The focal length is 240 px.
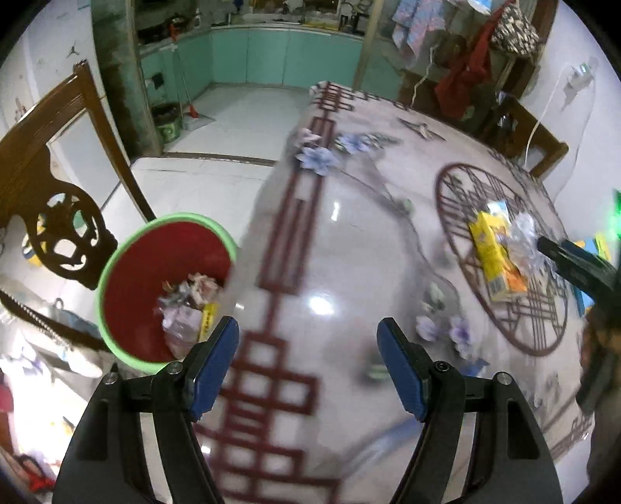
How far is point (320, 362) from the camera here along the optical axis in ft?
0.640

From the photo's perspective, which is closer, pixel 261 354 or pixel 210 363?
pixel 210 363

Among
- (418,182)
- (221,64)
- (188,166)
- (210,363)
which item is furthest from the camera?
(221,64)

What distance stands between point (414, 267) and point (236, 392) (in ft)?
0.750

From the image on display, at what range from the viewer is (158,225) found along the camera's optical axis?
0.336 metres

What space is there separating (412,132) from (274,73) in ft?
7.446

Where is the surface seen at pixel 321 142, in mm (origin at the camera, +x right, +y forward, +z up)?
(25, 357, 182)

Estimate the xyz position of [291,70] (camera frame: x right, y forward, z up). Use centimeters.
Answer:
(-15.4, 189.5, 187.5)

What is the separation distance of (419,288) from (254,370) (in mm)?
192

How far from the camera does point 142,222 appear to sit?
1.081 metres

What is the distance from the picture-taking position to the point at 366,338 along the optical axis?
0.211 metres

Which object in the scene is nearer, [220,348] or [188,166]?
[220,348]

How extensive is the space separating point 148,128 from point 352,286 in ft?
5.527

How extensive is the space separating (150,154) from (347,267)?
1780mm

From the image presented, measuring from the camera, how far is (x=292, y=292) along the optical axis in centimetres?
22.5

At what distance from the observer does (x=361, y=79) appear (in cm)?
85.5

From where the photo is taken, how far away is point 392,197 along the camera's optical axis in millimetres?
312

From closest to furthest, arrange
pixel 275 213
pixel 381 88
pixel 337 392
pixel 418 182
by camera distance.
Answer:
pixel 337 392
pixel 275 213
pixel 418 182
pixel 381 88

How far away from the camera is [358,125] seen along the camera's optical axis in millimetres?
409

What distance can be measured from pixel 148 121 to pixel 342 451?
1.777 m

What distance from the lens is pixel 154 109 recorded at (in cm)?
126.8

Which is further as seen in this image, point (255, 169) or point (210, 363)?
point (255, 169)

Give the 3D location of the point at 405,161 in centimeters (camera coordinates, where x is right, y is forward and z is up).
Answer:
(17.3, 36.9, 16.3)
